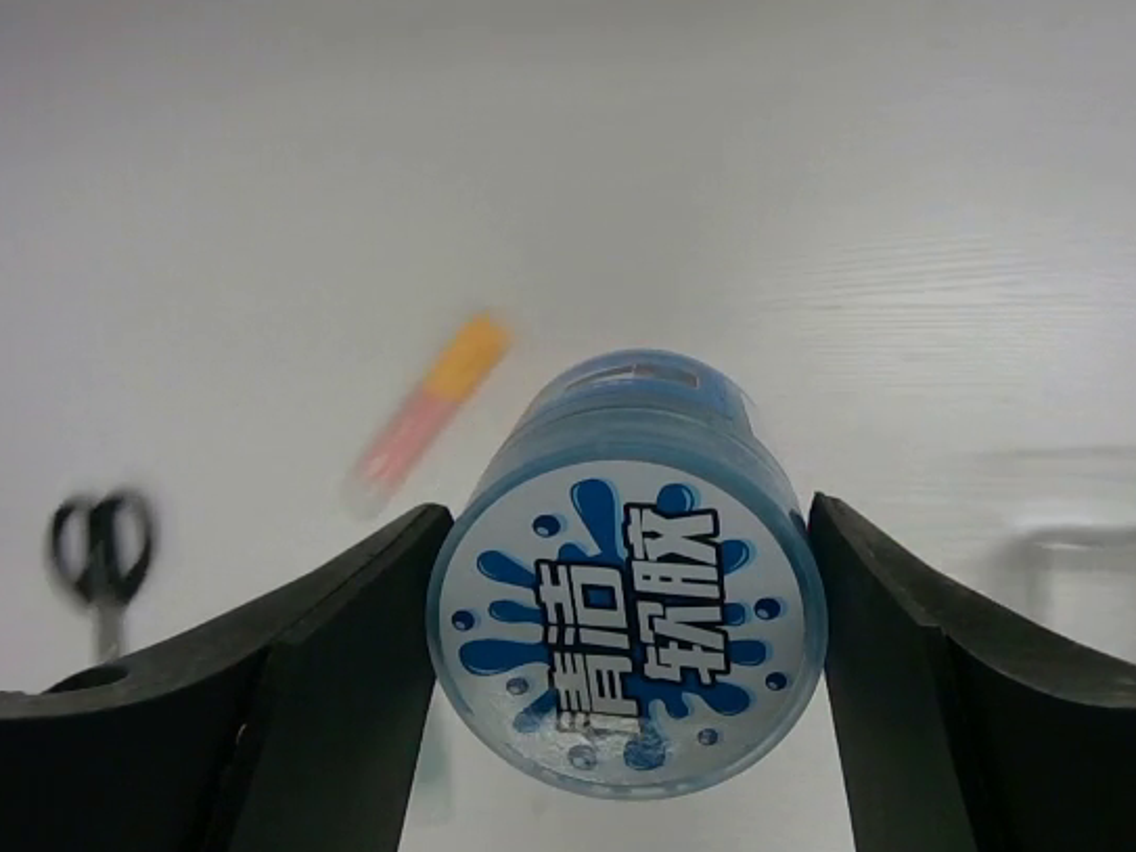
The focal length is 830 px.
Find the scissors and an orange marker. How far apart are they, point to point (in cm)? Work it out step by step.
Scissors: at (101, 578), depth ≈ 44.3 cm
Orange marker: at (469, 359), depth ≈ 40.6 cm
Difference in the image plane ≈ 24.0 cm
Depth difference = 44.3 − 40.6 = 3.7 cm
Distance = √(difference in the image plane² + depth difference²) = √(24.0² + 3.7²) = 24.3 cm
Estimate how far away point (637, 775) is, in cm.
13.6
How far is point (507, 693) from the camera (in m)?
0.132
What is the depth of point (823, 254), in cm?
39.3
